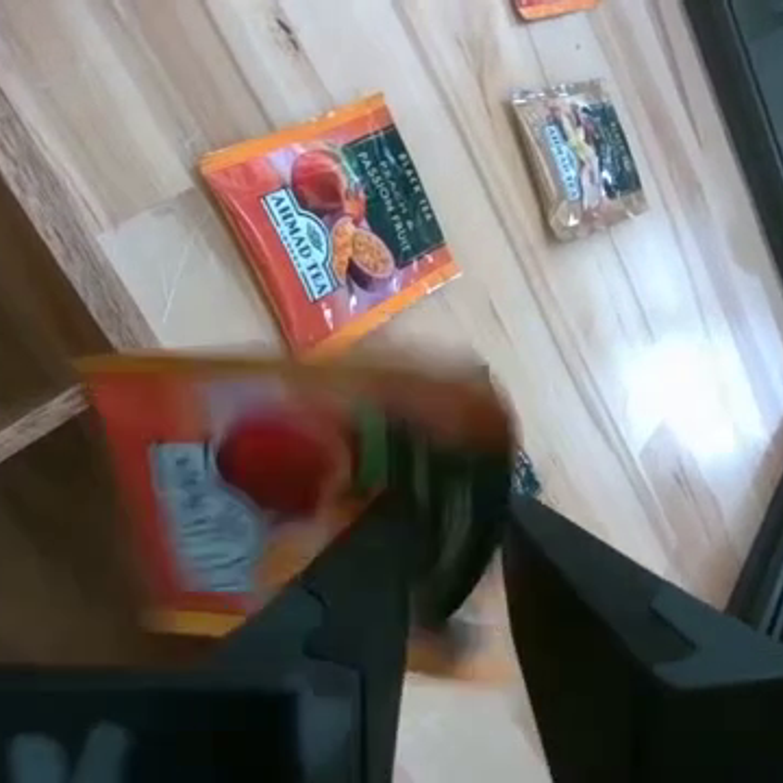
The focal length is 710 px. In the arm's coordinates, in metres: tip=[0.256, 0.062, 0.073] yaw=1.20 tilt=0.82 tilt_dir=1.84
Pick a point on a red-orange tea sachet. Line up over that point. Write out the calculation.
Red-orange tea sachet: pixel (257, 501)
Spot straight below the gripper: (454, 513)
Gap right in the image ~ -0.020 m
Gap up in the image ~ 0.002 m
Image right, in the arm's axes = (cos(yaw), sin(yaw)) = (cos(1.20), sin(1.20)) = (0.362, 0.932)
Image up, in the arm's axes = (-sin(yaw), cos(yaw)) = (-0.932, 0.362)
Move = gap right * image right + gap up * image up = -0.020 * (0.362, 0.932) + 0.002 * (-0.932, 0.362) = (-0.009, -0.018) m
New position = tip + move = (0.256, 0.062) + (-0.009, -0.018) = (0.247, 0.044) m
Distance to move = sqrt((-0.009)**2 + (-0.018)**2) = 0.02012 m
Lined up already (within 0.02 m)? 0.02012 >= 0.02, so no
